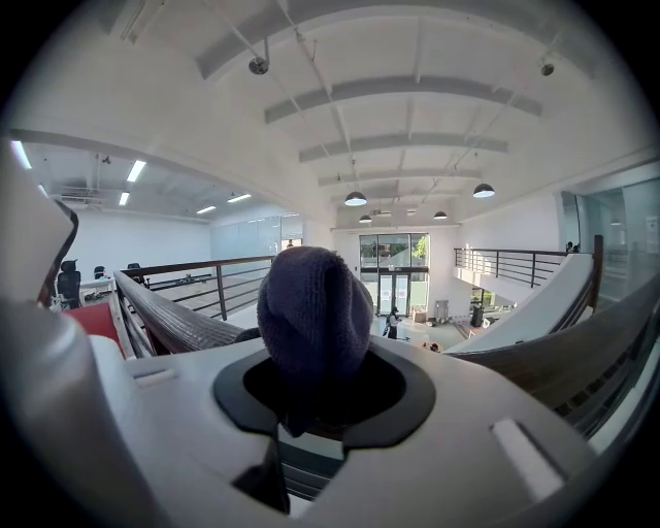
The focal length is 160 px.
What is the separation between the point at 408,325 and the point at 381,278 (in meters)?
2.443

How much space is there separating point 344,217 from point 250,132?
527.7 cm

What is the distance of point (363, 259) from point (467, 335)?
5.600 m

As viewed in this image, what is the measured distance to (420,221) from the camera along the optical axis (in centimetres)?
581.1

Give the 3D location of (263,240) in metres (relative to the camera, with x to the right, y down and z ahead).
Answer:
(-2.357, -0.700, 5.329)

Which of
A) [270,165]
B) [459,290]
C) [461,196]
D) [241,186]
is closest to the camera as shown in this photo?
[241,186]

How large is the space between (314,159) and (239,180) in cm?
212.1

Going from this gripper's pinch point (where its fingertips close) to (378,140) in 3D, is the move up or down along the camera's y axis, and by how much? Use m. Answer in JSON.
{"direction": "up", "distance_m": 2.685}

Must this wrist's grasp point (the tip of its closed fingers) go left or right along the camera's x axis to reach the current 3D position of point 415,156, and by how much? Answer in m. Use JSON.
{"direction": "right", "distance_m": 2.166}

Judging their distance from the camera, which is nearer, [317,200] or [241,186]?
[241,186]

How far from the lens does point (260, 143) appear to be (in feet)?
7.423

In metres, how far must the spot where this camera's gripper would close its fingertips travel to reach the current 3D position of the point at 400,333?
6.790

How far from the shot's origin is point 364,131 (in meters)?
2.698

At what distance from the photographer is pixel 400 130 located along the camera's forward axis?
8.345 ft

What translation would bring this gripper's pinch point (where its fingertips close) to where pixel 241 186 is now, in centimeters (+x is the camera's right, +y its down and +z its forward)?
(-131.9, -117.7, 195.6)

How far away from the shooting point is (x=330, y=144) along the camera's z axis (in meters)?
3.157

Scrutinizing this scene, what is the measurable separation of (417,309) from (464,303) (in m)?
2.276

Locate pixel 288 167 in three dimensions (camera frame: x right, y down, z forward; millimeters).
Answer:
(-936, -2107, 3194)

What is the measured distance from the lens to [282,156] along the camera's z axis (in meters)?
2.910

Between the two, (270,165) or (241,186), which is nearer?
(241,186)

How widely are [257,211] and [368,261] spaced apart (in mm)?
5169

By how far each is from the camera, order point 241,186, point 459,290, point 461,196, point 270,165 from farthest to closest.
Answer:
point 459,290, point 461,196, point 270,165, point 241,186

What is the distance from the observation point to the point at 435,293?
6.172 metres

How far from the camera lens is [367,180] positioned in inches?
170.28

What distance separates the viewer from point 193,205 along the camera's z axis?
5082 mm

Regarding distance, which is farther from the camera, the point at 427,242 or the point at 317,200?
the point at 427,242

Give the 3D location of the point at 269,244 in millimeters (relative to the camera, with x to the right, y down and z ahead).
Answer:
(-2096, -542, 5275)
